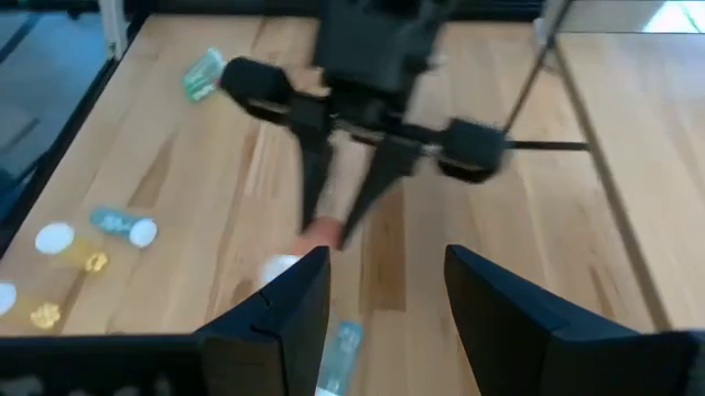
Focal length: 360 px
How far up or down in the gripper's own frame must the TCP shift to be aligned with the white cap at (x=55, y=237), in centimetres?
You'd move 8.0 centimetres down.

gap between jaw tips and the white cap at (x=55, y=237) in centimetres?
Estimated at 33.0 centimetres.

